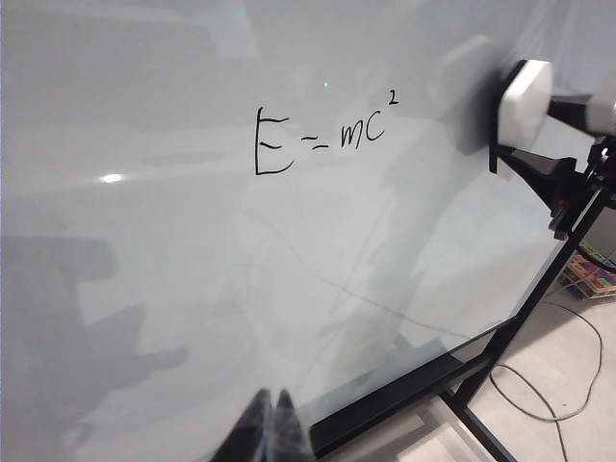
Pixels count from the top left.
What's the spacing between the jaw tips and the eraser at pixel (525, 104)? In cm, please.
About 41.0 centimetres.
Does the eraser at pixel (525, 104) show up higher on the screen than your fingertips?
Yes.
